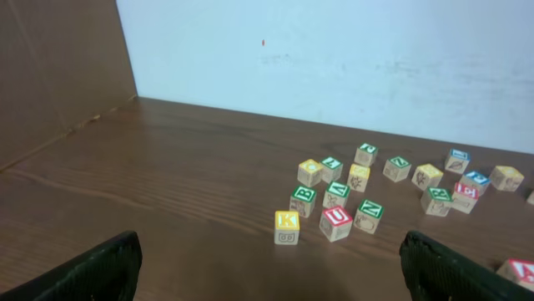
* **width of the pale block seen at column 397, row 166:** 1.7 in
